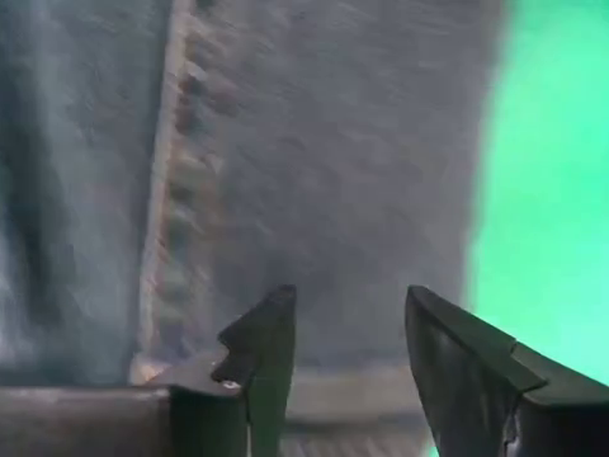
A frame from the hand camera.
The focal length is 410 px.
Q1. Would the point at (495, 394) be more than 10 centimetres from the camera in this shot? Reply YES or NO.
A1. NO

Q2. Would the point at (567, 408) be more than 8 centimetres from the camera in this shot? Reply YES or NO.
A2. NO

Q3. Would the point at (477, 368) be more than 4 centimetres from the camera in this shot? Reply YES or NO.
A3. YES

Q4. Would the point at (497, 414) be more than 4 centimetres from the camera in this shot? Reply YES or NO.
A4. YES

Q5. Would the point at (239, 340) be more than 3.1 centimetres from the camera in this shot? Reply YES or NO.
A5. YES

